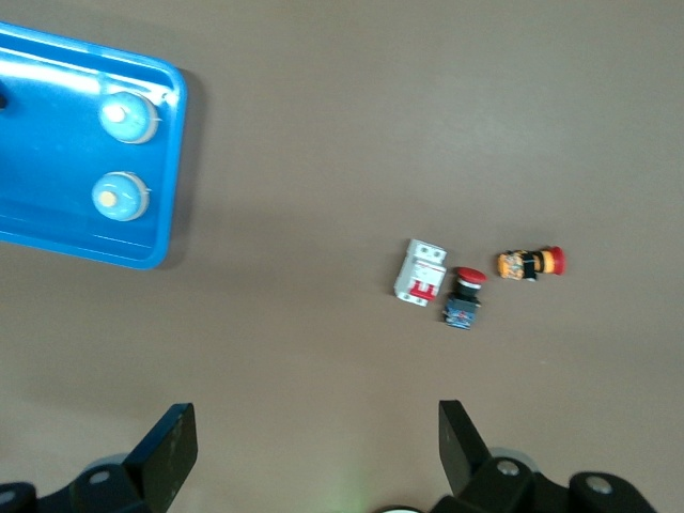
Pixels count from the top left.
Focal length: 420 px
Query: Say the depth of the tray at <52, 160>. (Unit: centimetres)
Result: The distance from the camera to the tray at <52, 160> is 54.2 cm.
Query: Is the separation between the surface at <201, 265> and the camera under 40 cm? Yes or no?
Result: no
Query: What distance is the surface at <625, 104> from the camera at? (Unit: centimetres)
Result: The depth of the surface at <625, 104> is 51.0 cm.
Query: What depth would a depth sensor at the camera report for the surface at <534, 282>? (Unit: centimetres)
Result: The surface at <534, 282> appears at a camera distance of 56.4 cm.
